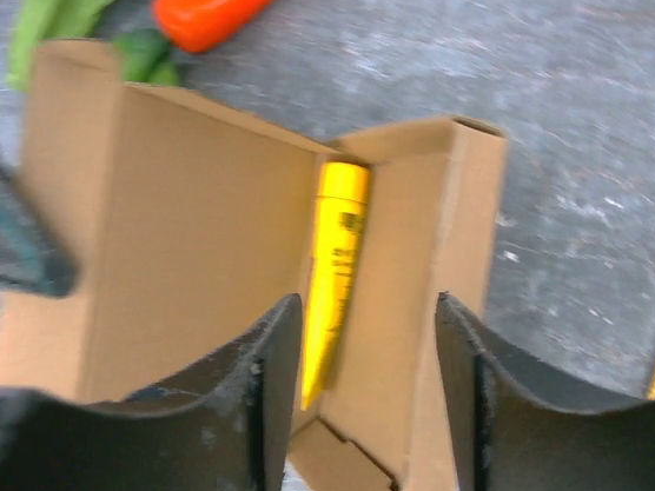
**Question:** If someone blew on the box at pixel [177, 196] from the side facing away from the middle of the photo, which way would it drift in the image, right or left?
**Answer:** Right

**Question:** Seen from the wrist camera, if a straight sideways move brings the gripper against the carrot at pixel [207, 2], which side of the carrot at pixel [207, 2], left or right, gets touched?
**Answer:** Right

